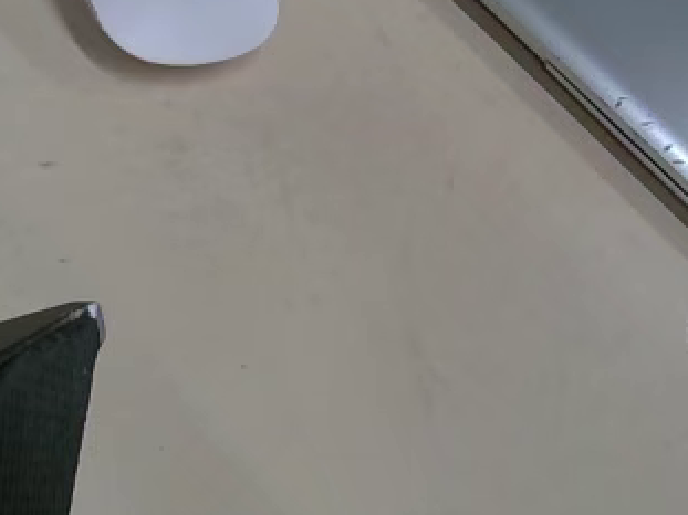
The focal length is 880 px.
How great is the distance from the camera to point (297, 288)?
20.6cm

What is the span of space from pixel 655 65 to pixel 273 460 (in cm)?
19.0

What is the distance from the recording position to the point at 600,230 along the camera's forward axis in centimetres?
24.5

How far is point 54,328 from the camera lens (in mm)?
86

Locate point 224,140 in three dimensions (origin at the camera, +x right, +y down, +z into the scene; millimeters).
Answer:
(-30, -30, 224)

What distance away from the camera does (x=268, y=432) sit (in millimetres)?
182

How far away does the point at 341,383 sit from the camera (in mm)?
195

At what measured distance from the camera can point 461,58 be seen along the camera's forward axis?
0.270 m

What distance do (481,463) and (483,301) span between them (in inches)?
1.71

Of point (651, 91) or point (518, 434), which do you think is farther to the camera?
point (651, 91)

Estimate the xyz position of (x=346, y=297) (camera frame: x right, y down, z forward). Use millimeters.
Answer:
(1, 9, 208)

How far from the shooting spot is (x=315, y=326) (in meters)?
0.201

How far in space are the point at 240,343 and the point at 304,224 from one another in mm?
38

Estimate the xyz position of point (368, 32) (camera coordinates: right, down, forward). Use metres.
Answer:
(0.008, -0.068, 0.264)

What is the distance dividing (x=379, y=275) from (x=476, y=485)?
5.5 cm

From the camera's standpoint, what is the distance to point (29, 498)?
0.254 feet

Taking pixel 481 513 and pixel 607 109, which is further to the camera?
pixel 607 109

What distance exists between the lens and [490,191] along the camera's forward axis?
242mm

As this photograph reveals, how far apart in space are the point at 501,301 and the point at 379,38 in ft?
0.305

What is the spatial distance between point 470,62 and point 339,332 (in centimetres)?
11.0
